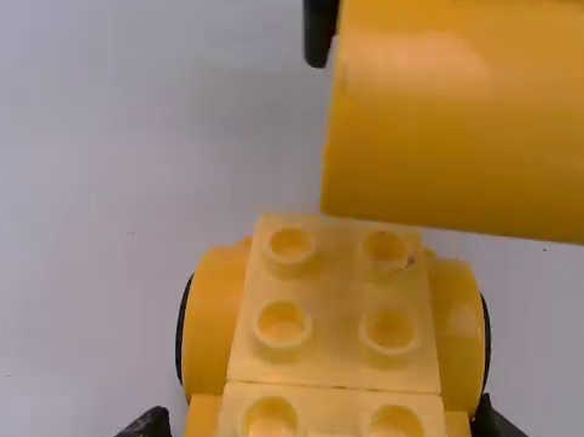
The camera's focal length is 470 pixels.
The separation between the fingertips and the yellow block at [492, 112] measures 0.070 meters.
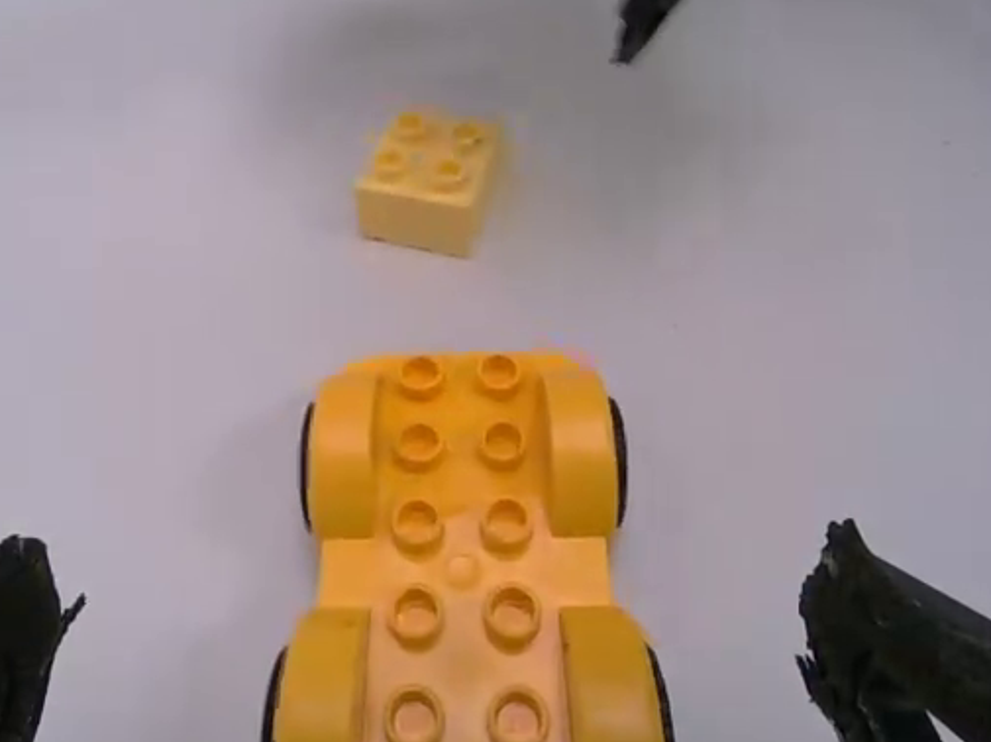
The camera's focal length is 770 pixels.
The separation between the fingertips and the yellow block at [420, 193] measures 0.121 meters.
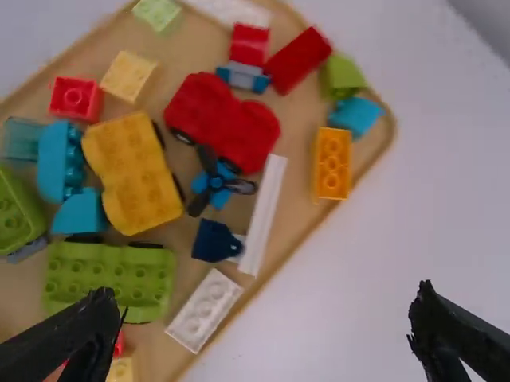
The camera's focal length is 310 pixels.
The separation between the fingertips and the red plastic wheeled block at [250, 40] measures 0.265 meters.
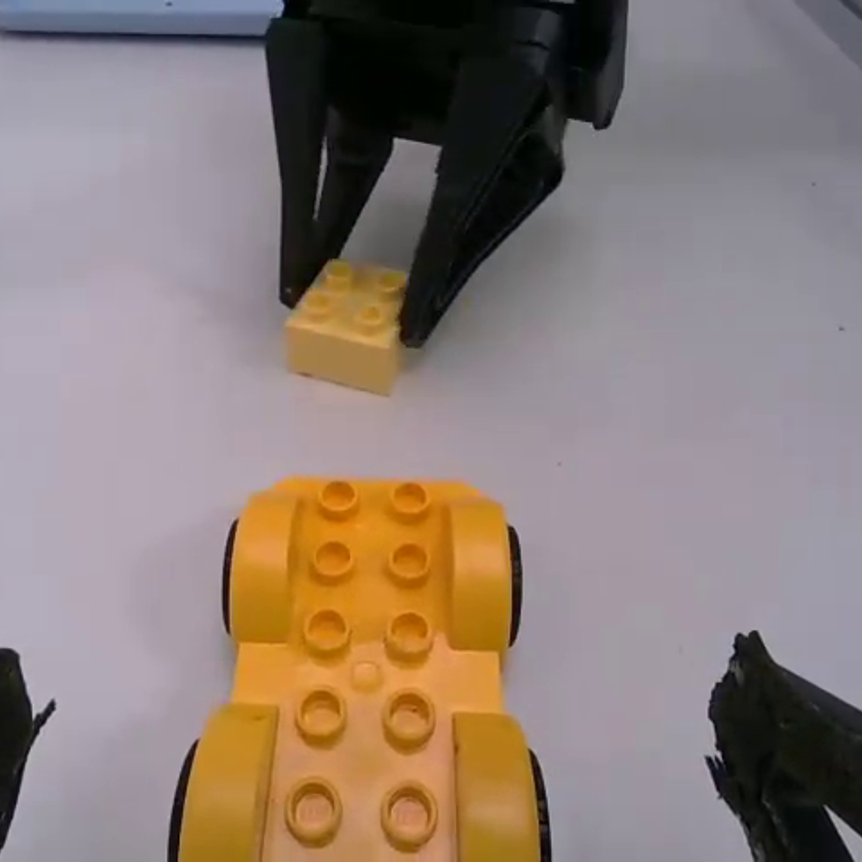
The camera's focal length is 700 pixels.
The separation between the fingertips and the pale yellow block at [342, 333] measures 0.124 meters.
